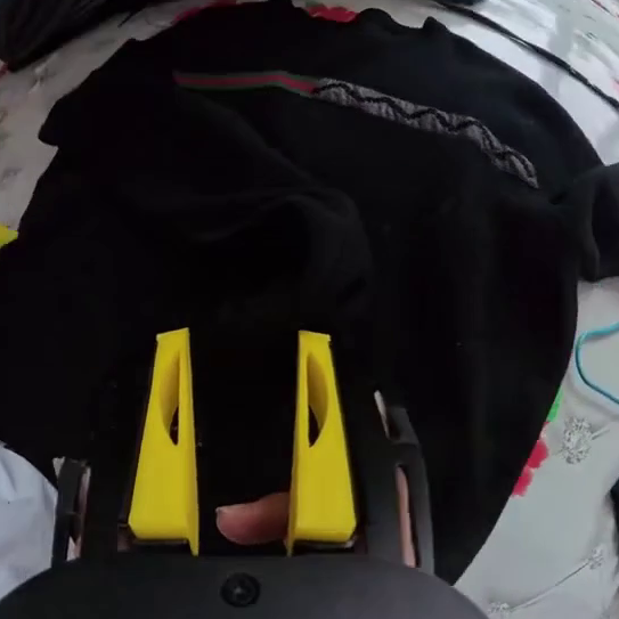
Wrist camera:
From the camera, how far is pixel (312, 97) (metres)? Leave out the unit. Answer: 0.273
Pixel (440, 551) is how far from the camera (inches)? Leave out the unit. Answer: 7.1
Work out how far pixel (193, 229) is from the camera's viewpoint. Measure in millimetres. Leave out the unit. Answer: 220
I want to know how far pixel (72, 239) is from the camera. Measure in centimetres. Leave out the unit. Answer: 24.3
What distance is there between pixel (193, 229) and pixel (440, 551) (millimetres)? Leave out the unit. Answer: 291
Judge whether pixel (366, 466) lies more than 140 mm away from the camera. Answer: no
